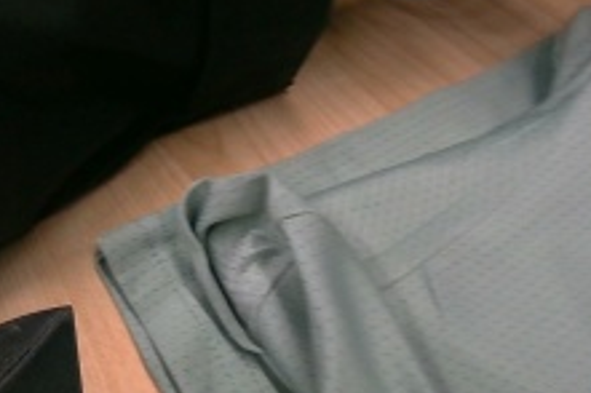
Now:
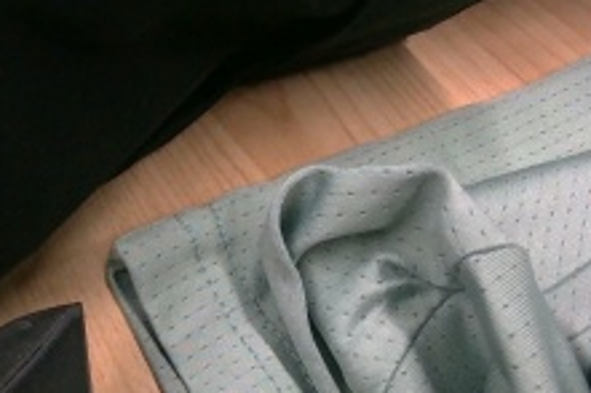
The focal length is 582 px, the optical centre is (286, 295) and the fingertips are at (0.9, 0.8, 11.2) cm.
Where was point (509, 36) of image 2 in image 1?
[382, 77]
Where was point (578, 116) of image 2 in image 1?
[422, 132]
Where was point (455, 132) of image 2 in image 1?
[333, 151]
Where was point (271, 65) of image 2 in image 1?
[181, 114]
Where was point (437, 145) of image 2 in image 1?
[318, 161]
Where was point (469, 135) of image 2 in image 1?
[343, 152]
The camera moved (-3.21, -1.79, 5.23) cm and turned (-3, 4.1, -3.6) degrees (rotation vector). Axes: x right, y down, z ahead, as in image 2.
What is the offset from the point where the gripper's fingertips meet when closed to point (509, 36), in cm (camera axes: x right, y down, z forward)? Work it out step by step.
In image 1: (382, 77)
Lens distortion: small
Corrected for the turn = (382, 77) rotated by (3, -4.1, 3.6) degrees = (356, 49)
Shift in x = 356 - 509 = -153 px
Pixels from centre = 356 - 286 = 70 px
Depth = (focal length * move right - pixels from centre * move ahead) / shift = (582 * (-3.21) - 70 * 5.23) / (-153) = (-1868.22 - 366.1) / (-153) = -2234.32 / (-153) = 14.6 cm
Right of the camera = (x - centre x) * depth / focal length = (509 - 286) * 14.6 / 582 = 5.6 cm
Down from the camera = (y - centre y) * depth / focal length = (36 - 295) * 14.6 / 582 = -6.5 cm
From the fingertips = (right, down, depth) - fingertips = (5.6, -6.5, 14.6) - (0.9, 0.8, 11.2) = (4.7, -7.3, 3.4) cm
Between the fingers? no
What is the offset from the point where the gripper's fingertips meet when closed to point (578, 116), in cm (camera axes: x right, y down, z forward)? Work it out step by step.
In image 1: (422, 132)
Lens distortion: small
Corrected for the turn = (422, 132) rotated by (3, -4.1, 3.6) degrees = (391, 109)
Shift in x = 391 - 578 = -187 px
Pixels from centre = 391 - 286 = 105 px
Depth = (focal length * move right - pixels from centre * move ahead) / shift = (582 * (-3.21) - 105 * 5.23) / (-187) = (-1868.22 - 549.15) / (-187) = -2417.37 / (-187) = 12.9 cm
Right of the camera = (x - centre x) * depth / focal length = (578 - 286) * 12.9 / 582 = 6.5 cm
Down from the camera = (y - centre y) * depth / focal length = (116 - 295) * 12.9 / 582 = -4.0 cm
From the fingertips = (right, down, depth) - fingertips = (6.5, -4.0, 12.9) - (0.9, 0.8, 11.2) = (5.6, -4.8, 1.7) cm
Between the fingers? no
